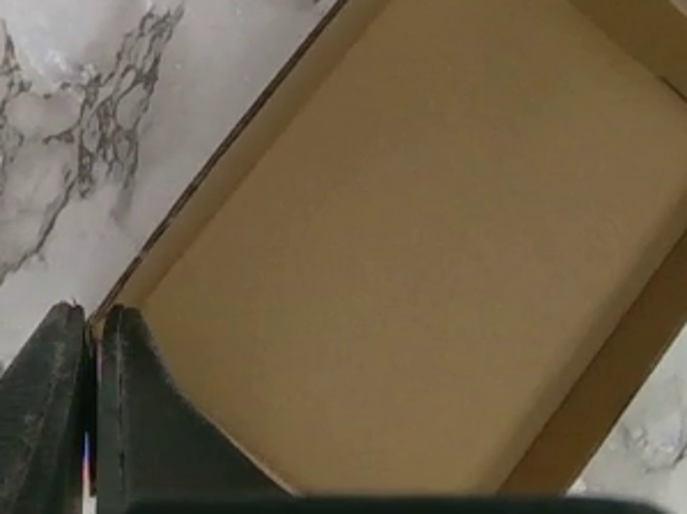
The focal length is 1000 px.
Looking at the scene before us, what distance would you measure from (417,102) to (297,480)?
0.130 meters

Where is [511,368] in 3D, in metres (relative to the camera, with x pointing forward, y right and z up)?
(0.351, 0.054, -0.037)

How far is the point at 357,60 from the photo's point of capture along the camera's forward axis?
1.093 ft

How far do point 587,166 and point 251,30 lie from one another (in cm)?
12.4

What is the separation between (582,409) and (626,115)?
101 millimetres

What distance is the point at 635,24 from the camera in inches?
13.90

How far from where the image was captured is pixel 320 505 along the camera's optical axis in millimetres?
35

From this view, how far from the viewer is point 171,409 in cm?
10.1

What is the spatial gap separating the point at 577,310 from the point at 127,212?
0.513 ft

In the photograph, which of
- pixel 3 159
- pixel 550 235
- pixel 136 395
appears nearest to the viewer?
pixel 136 395

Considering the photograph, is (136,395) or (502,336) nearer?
(136,395)

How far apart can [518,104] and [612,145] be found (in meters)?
0.037

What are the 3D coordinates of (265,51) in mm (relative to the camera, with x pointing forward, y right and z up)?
(329, -26, 68)

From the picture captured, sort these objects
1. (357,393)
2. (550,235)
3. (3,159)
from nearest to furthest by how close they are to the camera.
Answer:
(3,159) → (357,393) → (550,235)

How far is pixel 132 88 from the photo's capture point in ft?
1.028

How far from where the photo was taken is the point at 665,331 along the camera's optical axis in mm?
352

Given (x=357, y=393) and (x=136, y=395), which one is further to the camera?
(x=357, y=393)

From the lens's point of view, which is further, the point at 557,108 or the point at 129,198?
the point at 557,108

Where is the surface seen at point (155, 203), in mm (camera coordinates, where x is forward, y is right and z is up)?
(315, -61, 17)

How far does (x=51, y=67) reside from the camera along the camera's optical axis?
0.304 meters

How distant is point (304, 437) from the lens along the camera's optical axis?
0.327 metres

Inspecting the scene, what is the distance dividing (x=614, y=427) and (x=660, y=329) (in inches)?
1.47

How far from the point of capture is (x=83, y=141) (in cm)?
30.8
